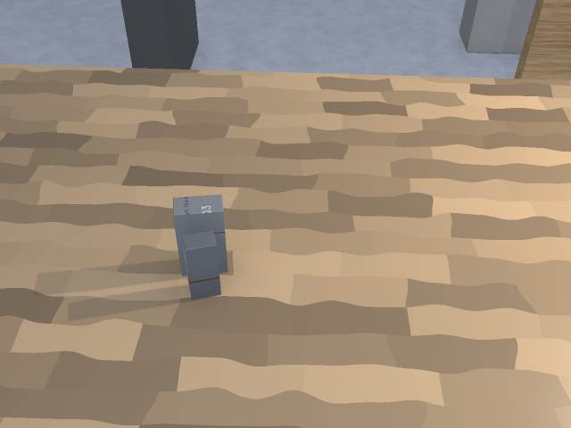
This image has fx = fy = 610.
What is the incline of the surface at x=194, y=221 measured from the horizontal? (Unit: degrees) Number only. 90
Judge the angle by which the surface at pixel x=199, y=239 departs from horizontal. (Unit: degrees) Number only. 0
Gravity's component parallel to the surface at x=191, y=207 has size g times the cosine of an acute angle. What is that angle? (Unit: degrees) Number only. 90
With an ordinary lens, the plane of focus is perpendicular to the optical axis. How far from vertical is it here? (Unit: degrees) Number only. 42
